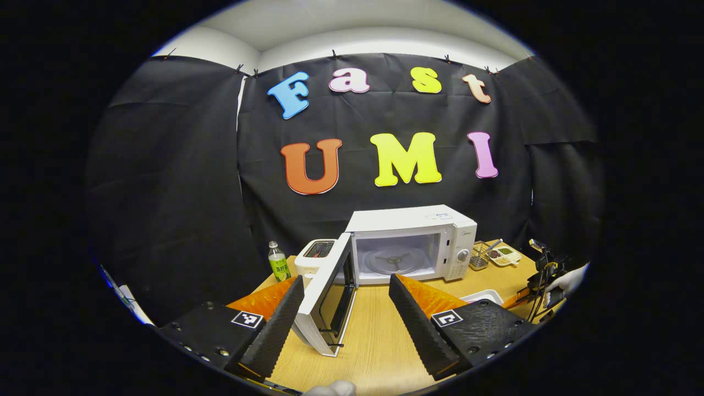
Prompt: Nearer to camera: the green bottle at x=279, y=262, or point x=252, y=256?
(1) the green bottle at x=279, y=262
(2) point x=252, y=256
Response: (1) the green bottle at x=279, y=262

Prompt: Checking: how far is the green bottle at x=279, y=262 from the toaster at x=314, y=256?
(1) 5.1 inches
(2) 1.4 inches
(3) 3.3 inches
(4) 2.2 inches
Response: (1) 5.1 inches

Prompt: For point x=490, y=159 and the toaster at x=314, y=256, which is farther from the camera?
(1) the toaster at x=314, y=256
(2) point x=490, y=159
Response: (2) point x=490, y=159

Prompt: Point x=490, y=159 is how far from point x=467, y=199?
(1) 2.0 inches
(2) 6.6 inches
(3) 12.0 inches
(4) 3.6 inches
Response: (3) 12.0 inches

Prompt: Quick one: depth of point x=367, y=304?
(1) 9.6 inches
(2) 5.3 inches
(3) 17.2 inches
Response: (3) 17.2 inches

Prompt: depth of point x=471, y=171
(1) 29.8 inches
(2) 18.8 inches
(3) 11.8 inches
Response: (1) 29.8 inches

